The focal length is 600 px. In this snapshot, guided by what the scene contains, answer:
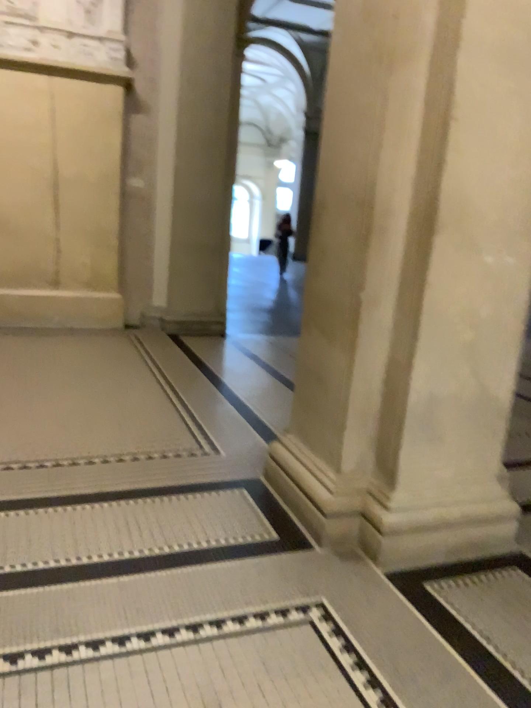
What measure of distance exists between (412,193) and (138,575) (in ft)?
5.99

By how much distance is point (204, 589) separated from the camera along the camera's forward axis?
220 centimetres

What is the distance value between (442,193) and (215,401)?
2.57 metres

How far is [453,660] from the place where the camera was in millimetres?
1951

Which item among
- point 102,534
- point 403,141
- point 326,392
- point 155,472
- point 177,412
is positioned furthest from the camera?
point 177,412

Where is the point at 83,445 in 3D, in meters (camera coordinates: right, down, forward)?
(-1.06, 0.54, 3.45)

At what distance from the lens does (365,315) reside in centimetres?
247

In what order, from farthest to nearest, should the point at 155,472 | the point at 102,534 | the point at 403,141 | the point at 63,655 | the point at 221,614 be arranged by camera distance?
1. the point at 155,472
2. the point at 102,534
3. the point at 403,141
4. the point at 221,614
5. the point at 63,655

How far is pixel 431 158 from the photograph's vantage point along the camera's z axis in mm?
2301

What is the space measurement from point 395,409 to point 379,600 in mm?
743

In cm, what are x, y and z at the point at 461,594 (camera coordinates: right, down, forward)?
(76, 95, 233)

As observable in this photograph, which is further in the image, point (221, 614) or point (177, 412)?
point (177, 412)

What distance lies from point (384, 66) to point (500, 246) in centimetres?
84

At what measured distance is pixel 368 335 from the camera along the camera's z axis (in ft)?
8.17

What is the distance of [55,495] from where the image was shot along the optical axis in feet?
9.28

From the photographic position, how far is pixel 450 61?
7.28ft

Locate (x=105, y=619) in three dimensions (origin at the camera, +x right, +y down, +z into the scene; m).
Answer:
(-0.54, 0.90, 2.00)

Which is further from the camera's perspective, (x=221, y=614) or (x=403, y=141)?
(x=403, y=141)

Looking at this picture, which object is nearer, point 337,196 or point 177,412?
point 337,196

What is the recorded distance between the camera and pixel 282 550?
99.1 inches

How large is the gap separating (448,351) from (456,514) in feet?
2.39

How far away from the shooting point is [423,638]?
2.05m

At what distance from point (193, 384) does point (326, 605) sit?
2.78m
